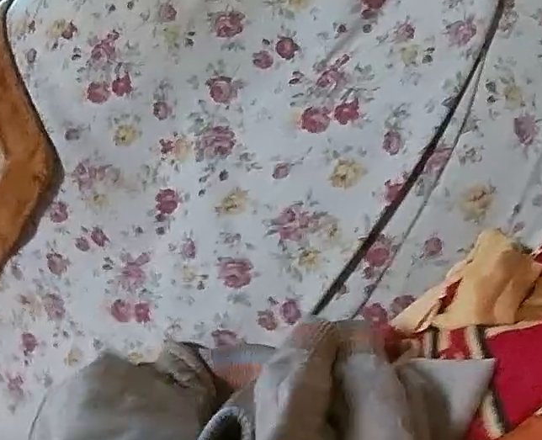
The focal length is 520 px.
The camera sees the spot at pixel x=448, y=93 at a depth of fourteen inches.
The spot at pixel x=206, y=344 appears at a camera distance of seventeen inches.
The range from the camera to the spot at pixel x=356, y=197 is fifteen inches.
The spot at pixel x=106, y=9 is at a depth of nineteen inches.
The spot at pixel x=531, y=175 appears at a camera distance of thirteen inches.
In camera coordinates, the spot at pixel x=460, y=359 has a depth of ten inches.
